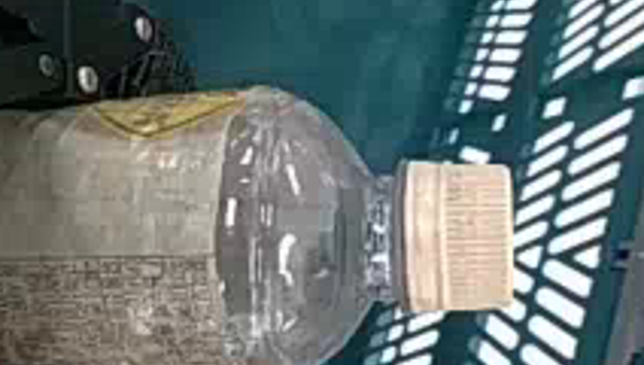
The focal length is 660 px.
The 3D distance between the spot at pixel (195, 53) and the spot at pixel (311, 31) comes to 7.4cm.
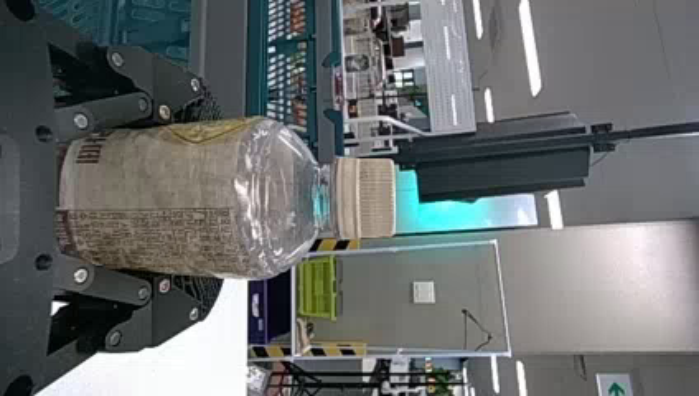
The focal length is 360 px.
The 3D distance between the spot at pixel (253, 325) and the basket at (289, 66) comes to 145.5cm.
